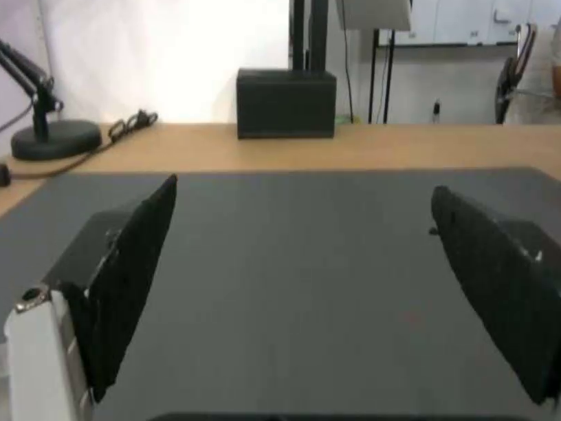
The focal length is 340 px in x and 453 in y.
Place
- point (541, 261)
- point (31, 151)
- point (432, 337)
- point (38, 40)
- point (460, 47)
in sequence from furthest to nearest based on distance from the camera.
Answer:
point (460, 47) → point (38, 40) → point (31, 151) → point (432, 337) → point (541, 261)

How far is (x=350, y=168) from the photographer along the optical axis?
0.568 meters

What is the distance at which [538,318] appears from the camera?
82 mm

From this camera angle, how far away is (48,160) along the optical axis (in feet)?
1.866

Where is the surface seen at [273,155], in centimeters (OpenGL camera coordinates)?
(-1.2, 7.7, -61.4)

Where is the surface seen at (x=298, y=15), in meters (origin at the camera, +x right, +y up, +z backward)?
(0.071, 0.593, -1.335)

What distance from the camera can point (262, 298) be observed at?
0.308 metres

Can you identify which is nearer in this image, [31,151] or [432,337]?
[432,337]

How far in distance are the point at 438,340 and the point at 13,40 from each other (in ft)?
2.865

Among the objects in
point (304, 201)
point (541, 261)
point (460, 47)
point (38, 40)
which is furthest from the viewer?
point (460, 47)

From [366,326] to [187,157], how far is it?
414mm

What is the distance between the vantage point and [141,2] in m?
0.711

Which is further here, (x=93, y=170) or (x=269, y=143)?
(x=269, y=143)

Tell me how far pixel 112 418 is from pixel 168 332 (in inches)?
2.54

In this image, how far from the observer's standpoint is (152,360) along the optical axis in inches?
9.86

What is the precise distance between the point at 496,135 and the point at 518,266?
78.4cm

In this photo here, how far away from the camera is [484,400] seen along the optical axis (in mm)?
234

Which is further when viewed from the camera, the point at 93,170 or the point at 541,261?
the point at 93,170

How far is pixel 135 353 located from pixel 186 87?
60.2 centimetres

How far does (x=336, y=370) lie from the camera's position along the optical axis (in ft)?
0.821

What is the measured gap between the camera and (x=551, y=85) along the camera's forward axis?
1.897m

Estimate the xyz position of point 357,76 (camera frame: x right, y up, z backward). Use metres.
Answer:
(0.666, 0.866, -2.864)
